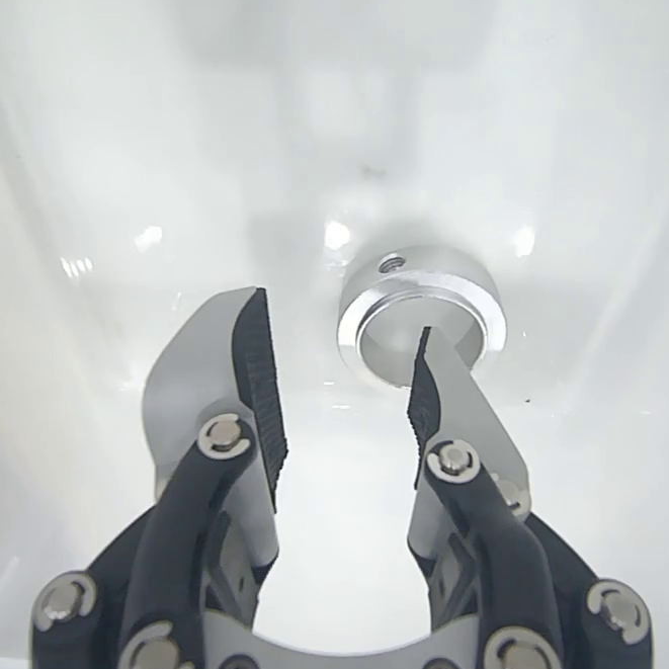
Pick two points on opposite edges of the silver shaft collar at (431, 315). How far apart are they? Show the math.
True size ≈ 4.7 cm
Endpoints: (338, 313), (505, 317)
Size in pixels = √((505 − 338)² + (317 − 313)²) = 167 px
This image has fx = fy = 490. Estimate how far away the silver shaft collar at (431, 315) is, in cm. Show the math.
Depth = focal length × true size / size in pixels = 490 × 4.7 / 167 = 13.8 cm
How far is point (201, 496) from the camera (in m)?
0.08
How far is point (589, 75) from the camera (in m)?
0.11
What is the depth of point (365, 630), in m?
0.33
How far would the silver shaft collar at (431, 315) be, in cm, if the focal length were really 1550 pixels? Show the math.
Depth = focal length × true size / size in pixels = 1550 × 4.7 / 167 = 43.6 cm
